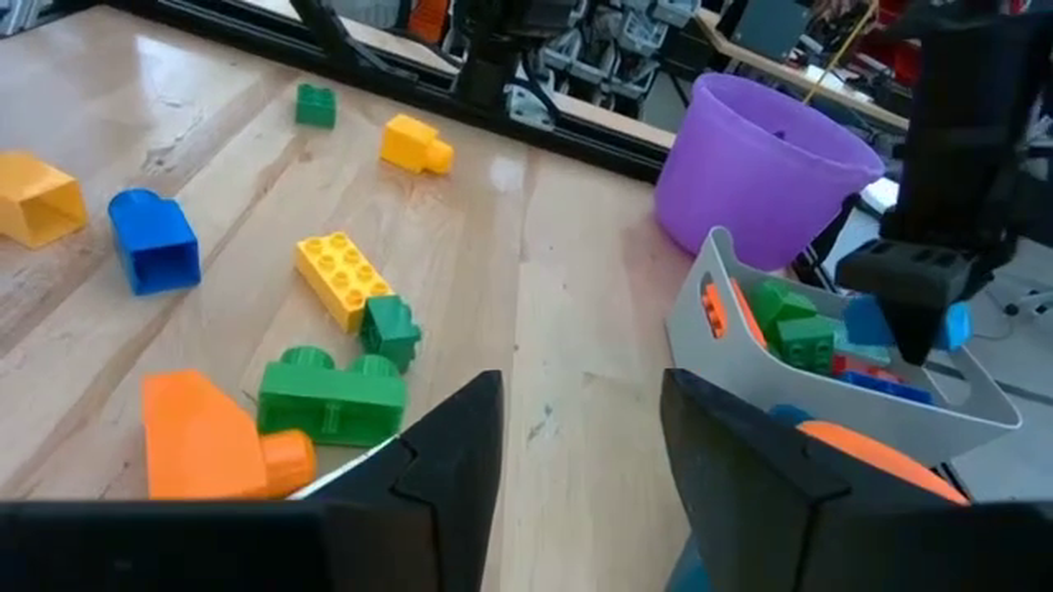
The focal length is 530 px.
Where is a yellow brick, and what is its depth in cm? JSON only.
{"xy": [341, 277], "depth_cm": 30.8}
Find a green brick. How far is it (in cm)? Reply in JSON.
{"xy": [320, 400], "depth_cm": 23.6}
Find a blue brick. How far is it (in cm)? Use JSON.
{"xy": [155, 240], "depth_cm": 26.9}
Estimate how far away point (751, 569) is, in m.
0.07
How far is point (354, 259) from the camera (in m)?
0.32
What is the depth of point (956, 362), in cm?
37.0
